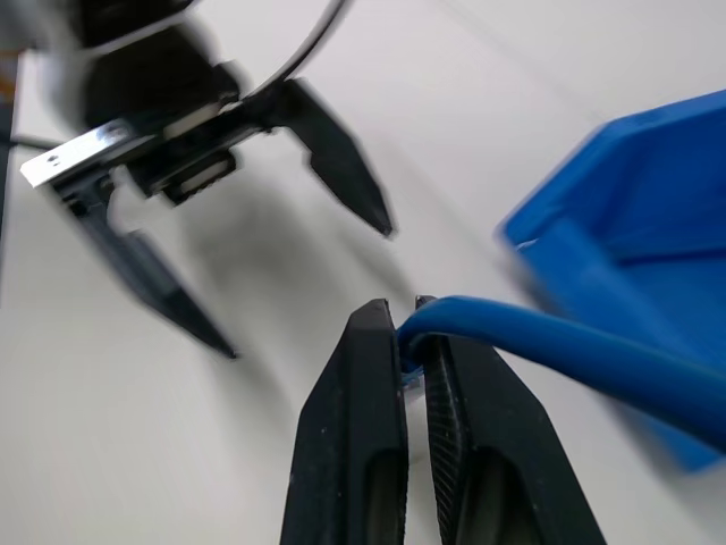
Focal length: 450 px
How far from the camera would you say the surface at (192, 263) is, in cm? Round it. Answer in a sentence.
The range from the camera to the surface at (192, 263) is 25 centimeters.

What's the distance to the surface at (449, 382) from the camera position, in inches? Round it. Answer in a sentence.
The camera sees the surface at (449, 382) at a depth of 3 inches.

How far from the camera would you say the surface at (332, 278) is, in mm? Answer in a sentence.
From the lens, the surface at (332, 278) is about 242 millimeters away.

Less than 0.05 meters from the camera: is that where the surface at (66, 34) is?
No

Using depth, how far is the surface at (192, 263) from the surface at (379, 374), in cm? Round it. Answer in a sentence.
Taking depth into account, the surface at (192, 263) and the surface at (379, 374) are 20 centimeters apart.

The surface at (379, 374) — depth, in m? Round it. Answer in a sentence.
The depth of the surface at (379, 374) is 0.07 meters.

